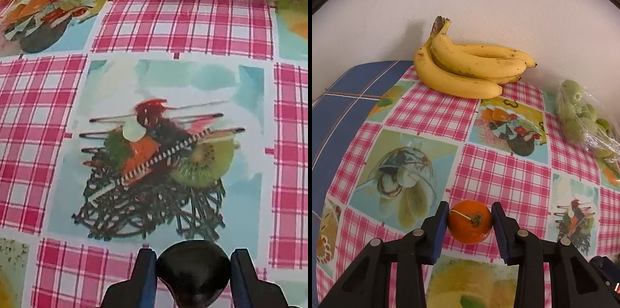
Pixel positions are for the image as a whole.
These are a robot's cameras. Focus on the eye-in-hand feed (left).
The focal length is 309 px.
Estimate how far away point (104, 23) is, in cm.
19.8
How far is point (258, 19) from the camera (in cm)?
19.0
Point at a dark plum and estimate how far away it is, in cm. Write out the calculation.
Location: (194, 276)
Opposite edges: (177, 243), (215, 300)
Span in the image = √((215 - 177)² + (300 - 243)²) = 69 px
Actual span ≈ 2.6 cm
Distance from the camera = focal length · actual span / span in the image = 309 · 2.6 / 69 = 11.6 cm
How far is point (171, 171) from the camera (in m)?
0.160
